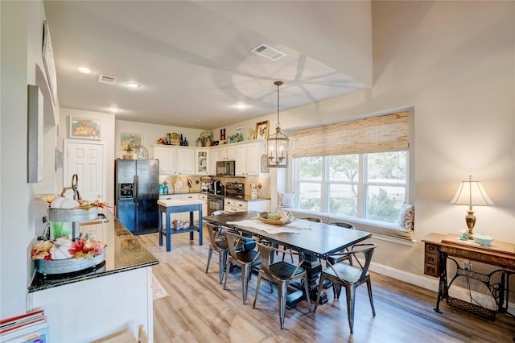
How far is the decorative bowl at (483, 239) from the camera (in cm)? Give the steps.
Edge pixels: (473, 237), (493, 240)
Real size ≈ 20.6 cm
Apparent size = √((493 - 473)² + (240 - 237)²) = 20 px
Focal length ≈ 240 px
Depth = focal length × real size / apparent size = 240 × 20.6 / 20 = 247.2 cm
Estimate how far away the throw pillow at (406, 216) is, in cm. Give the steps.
Edge pixels: (407, 202), (406, 229)
Real size ≈ 37.5 cm
Apparent size = √((407 - 406)² + (229 - 202)²) = 27 px
Depth = focal length × real size / apparent size = 240 × 37.5 / 27 = 333.3 cm
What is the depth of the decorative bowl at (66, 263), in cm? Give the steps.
Edge pixels: (35, 269), (105, 258)
Real size ≈ 39.9 cm
Apparent size = √((105 - 35)² + (269 - 258)²) = 71 px
Depth = focal length × real size / apparent size = 240 × 39.9 / 71 = 134.9 cm
